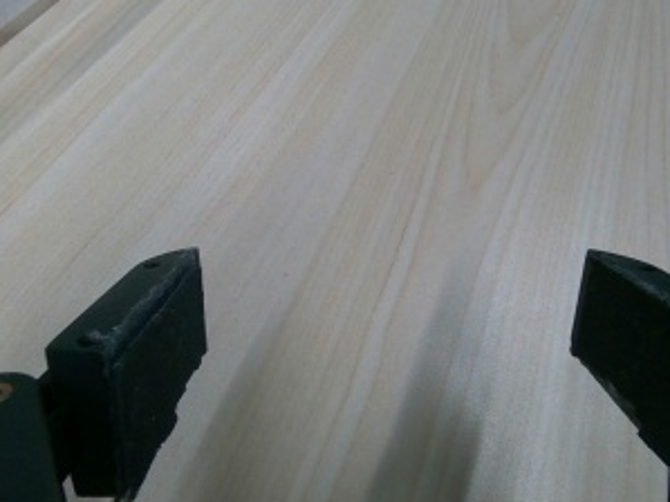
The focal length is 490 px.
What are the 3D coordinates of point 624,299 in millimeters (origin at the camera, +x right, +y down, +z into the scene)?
(49, 8, 80)

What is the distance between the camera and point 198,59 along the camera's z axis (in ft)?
0.568

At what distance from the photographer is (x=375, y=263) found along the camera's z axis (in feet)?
0.469

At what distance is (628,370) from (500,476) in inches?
2.09

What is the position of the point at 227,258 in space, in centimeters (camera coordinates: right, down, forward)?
(-3.0, 0.2, 13.8)

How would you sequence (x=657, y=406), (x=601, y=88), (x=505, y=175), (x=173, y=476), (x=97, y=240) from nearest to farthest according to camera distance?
(x=657, y=406), (x=173, y=476), (x=97, y=240), (x=505, y=175), (x=601, y=88)

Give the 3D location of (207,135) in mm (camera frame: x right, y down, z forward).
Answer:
(-41, -37, 158)

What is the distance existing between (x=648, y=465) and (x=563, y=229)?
0.071 m

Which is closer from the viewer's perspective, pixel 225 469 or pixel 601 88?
pixel 225 469

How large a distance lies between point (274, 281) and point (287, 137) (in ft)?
0.171

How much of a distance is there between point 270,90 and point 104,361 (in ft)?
0.423

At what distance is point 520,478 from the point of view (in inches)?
4.68

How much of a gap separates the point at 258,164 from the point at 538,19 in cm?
14.7

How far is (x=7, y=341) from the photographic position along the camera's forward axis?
121 millimetres

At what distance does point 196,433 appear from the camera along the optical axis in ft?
0.380

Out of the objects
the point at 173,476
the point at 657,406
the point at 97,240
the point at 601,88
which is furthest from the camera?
the point at 601,88

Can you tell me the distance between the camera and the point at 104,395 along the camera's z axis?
0.063 m

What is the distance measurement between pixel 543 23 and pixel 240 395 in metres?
0.197

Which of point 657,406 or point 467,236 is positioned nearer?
point 657,406

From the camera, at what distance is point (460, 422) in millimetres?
124

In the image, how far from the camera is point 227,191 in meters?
0.149

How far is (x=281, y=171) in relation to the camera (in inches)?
6.09

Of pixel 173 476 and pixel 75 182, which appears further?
pixel 75 182
